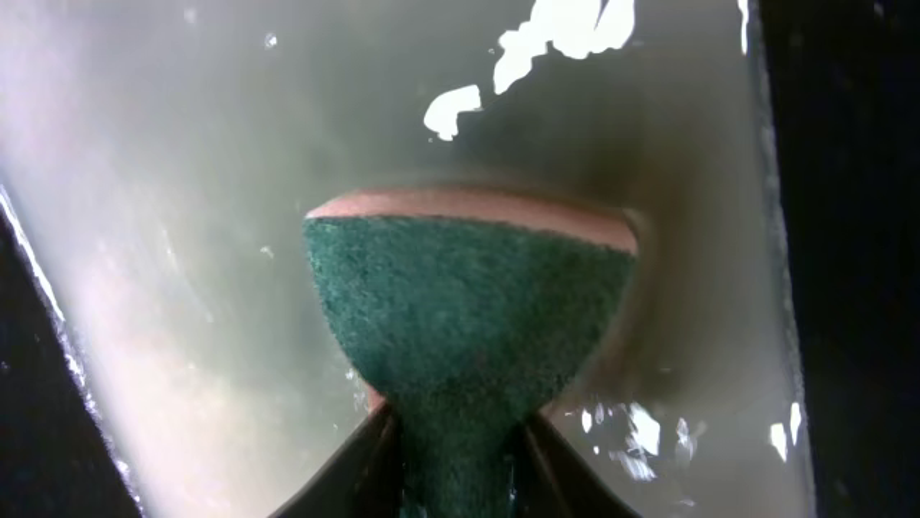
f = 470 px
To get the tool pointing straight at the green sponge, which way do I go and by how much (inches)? The move is 0.1 inches to the right and 1.4 inches up.
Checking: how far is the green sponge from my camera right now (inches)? 2.8 inches from the camera.
